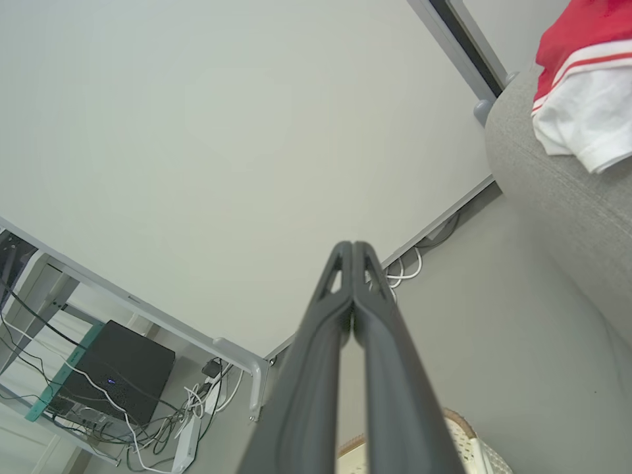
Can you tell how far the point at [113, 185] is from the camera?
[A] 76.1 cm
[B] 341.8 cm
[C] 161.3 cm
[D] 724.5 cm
[A]
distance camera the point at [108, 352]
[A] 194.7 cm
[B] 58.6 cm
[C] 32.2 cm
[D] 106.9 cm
[A]
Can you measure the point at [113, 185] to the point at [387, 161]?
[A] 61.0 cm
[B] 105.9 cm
[A]
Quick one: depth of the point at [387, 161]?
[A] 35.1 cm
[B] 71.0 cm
[B]
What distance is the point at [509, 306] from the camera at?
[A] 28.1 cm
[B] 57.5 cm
[B]
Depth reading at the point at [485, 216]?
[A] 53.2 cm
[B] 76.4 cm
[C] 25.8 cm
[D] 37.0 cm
[B]
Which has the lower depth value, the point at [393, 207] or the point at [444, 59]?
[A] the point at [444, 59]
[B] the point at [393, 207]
[A]
